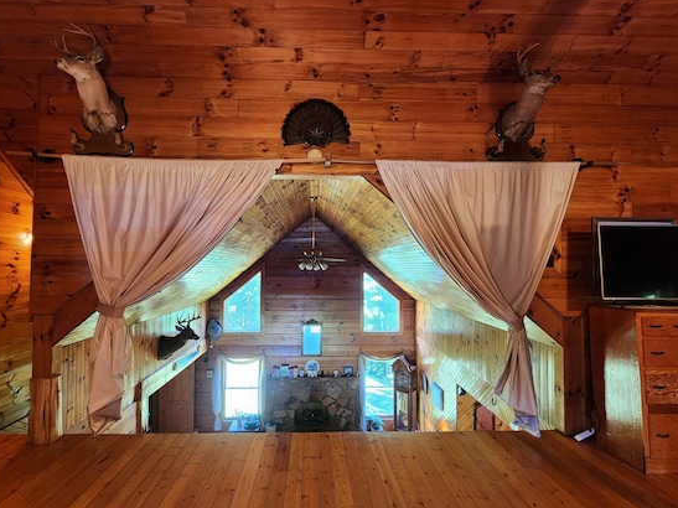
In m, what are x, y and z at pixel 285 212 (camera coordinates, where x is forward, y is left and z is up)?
(4.96, 0.75, 0.58)

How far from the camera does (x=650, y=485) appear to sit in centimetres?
193

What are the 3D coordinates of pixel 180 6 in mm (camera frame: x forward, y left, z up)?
(1942, 872, 1351)

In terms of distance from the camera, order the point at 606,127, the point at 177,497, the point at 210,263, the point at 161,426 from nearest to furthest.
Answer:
1. the point at 177,497
2. the point at 606,127
3. the point at 210,263
4. the point at 161,426

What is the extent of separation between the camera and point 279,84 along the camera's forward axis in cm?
232

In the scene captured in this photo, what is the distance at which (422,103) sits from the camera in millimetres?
2421

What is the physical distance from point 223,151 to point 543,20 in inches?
79.9

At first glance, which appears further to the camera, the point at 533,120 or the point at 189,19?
the point at 533,120

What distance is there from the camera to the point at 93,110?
2137 mm

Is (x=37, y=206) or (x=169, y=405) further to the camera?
(x=169, y=405)

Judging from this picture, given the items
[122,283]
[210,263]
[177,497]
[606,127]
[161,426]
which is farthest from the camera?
[161,426]

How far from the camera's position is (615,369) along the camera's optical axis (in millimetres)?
2240

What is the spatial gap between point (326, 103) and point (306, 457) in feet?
7.35

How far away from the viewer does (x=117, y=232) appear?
2.16 metres

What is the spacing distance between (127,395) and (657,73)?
5.15 metres

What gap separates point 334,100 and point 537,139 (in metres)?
1.41

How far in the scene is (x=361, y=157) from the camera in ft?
7.83

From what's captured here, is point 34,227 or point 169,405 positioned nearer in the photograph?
point 34,227

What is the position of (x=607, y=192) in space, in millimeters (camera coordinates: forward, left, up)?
(2562, -1851, 421)

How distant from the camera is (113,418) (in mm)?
2179

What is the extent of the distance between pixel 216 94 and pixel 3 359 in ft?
10.1

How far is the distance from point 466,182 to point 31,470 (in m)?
3.09

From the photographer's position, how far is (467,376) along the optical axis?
4384mm
